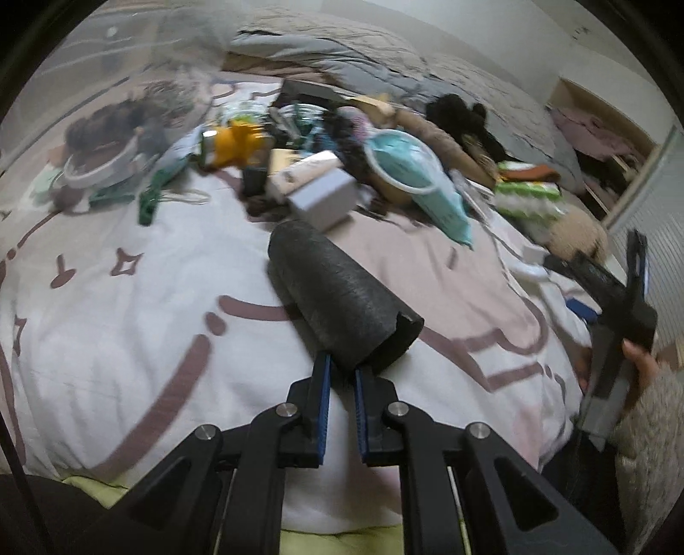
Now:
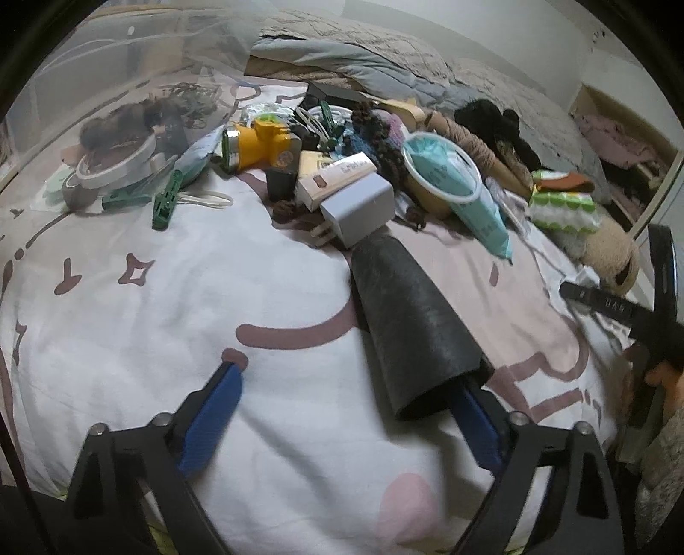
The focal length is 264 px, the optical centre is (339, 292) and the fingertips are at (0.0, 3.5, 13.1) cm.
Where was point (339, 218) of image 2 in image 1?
[304, 210]
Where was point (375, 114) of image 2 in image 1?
[342, 113]
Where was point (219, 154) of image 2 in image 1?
[198, 153]
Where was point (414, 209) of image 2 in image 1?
[377, 200]
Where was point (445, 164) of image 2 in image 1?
[406, 158]
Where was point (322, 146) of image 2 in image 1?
[292, 144]
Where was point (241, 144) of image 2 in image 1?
[218, 144]
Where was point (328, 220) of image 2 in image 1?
[294, 212]
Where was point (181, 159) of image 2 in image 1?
[162, 158]
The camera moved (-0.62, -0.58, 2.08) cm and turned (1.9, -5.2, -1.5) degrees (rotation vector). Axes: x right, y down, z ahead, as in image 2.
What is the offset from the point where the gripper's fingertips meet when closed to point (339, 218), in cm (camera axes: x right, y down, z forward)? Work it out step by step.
Match in image 1: (304, 210)
Lens distortion: small
Corrected for the turn = (304, 210) rotated by (-1.9, 5.2, 1.5) degrees = (330, 220)
Disparity in x = 330 - 339 = -9 px, too small to triangulate
Depth by eye: about 15.6 cm
Right of the camera = (x - centre x) * depth / focal length = (339 - 339) * 15.6 / 264 = 0.0 cm
Down from the camera = (y - centre y) * depth / focal length = (218 - 292) * 15.6 / 264 = -4.4 cm
From the fingertips = (right, down, depth) - fingertips = (0.0, -4.4, 15.6) - (0.0, 3.5, 13.1) = (0.0, -7.9, 2.5) cm
Between the fingers? no
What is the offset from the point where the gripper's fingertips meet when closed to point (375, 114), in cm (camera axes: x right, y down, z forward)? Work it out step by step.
Match in image 1: (342, 113)
Lens distortion: too large to triangulate
Depth by eye: about 19.7 cm
Right of the camera: about 3.3 cm
Down from the camera: about -16.2 cm
From the fingertips = (right, down, depth) - fingertips = (3.3, -16.2, 19.7) - (0.0, 3.5, 13.1) = (3.3, -19.7, 6.6) cm
Between the fingers? no
